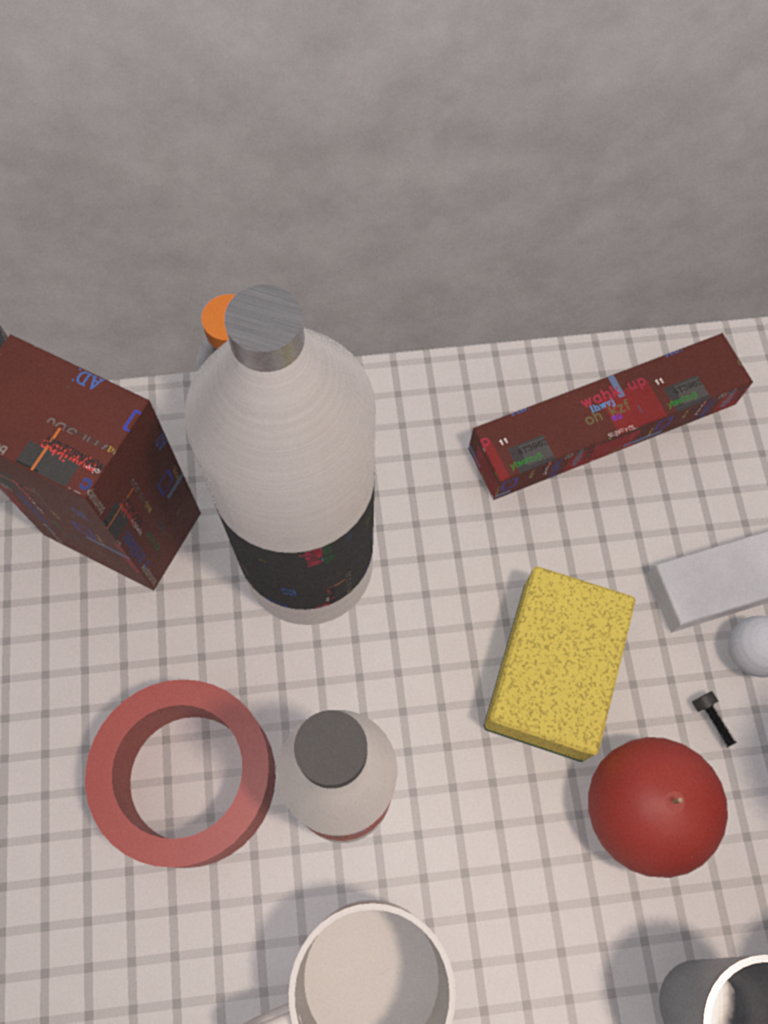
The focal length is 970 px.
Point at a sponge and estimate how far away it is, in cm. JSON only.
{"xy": [560, 665], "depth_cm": 60.1}
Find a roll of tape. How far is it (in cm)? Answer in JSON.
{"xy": [125, 748], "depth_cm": 58.8}
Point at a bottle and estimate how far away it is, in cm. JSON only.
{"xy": [336, 772], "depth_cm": 39.2}
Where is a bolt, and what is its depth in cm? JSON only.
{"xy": [712, 713], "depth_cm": 62.3}
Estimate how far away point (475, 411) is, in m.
0.707
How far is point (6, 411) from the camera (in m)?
0.510
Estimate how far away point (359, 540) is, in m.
0.543
